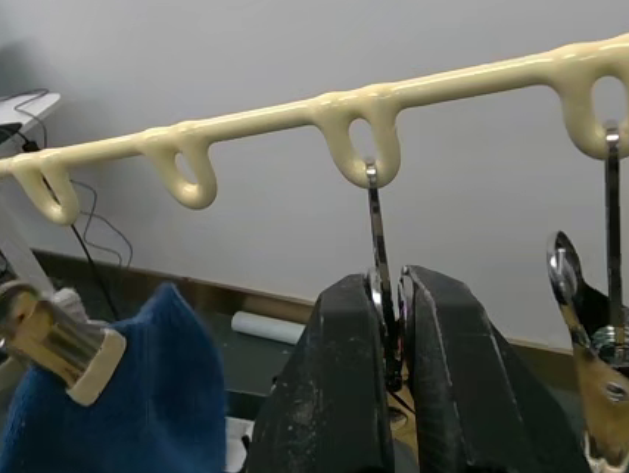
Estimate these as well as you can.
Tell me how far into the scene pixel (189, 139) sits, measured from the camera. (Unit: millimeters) 128 mm
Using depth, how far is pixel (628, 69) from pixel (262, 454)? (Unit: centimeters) 8.6 cm
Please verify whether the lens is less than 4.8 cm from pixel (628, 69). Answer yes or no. no
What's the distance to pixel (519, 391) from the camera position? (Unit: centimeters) 6.8 cm
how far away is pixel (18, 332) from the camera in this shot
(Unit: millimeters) 142 mm
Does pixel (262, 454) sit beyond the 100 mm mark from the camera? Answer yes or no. no
